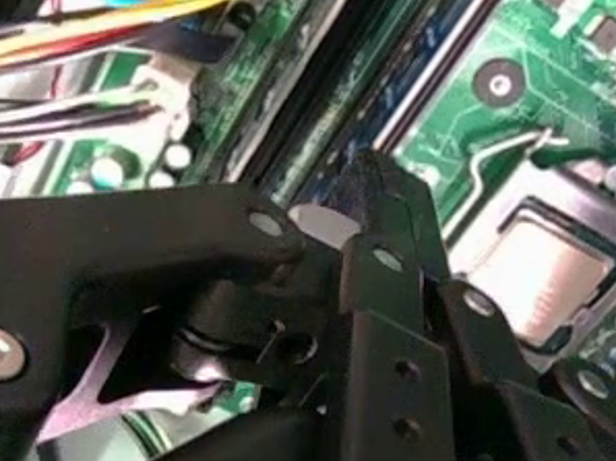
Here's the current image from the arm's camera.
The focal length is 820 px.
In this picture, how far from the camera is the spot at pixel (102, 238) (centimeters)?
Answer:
9.8
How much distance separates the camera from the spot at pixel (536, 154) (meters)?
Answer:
0.199
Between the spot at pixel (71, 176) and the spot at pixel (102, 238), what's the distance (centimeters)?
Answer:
11.8
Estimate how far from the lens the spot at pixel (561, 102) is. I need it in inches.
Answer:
7.6
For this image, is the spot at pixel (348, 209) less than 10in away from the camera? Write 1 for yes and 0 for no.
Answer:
1
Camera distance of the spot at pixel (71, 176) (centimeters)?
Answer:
21.0
